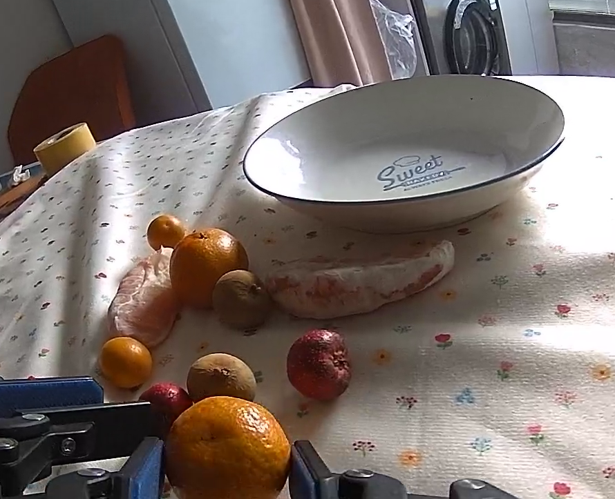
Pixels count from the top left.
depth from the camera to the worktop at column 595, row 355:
17.3 centimeters
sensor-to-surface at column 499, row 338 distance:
19.3 centimeters
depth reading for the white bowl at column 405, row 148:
35.9 centimeters
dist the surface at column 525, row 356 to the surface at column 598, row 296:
5.2 centimeters
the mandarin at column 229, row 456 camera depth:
11.9 centimeters
